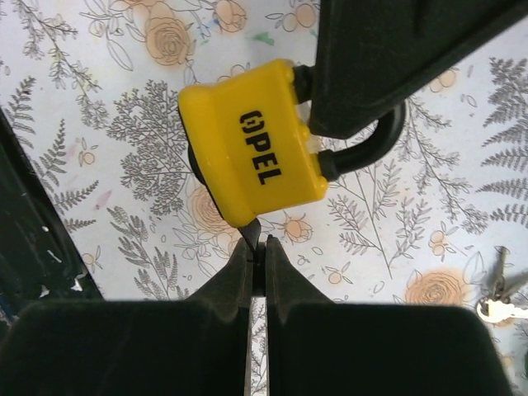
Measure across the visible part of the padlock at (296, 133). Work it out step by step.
Real span: about 4.2 cm
Edges: (272, 61), (319, 200)
Apparent span = sqrt((319 - 272)^2 + (200 - 61)^2) = 147 px
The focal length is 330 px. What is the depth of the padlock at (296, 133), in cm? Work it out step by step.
Depth = focal length * real span / apparent span = 330 * 4.2 / 147 = 9.4 cm
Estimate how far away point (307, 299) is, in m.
0.08
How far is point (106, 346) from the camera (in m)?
0.03
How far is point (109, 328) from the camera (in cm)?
3.2
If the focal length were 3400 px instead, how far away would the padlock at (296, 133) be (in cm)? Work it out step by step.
Depth = focal length * real span / apparent span = 3400 * 4.2 / 147 = 97.1 cm
